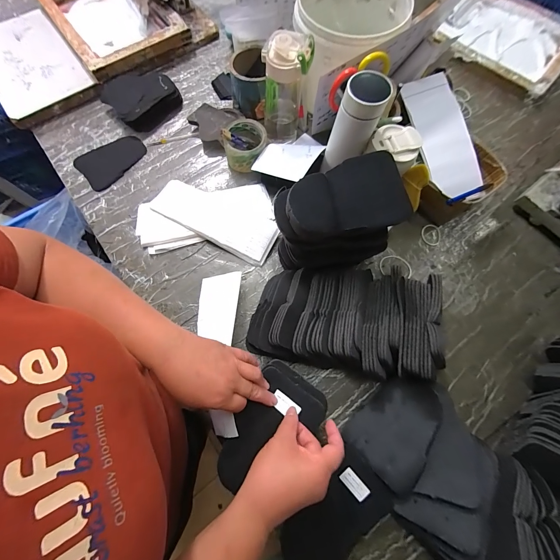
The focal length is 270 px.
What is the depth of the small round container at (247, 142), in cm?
58.6
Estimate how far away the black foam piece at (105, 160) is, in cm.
60.9
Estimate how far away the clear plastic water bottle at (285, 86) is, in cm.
53.7
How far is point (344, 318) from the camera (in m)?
0.403
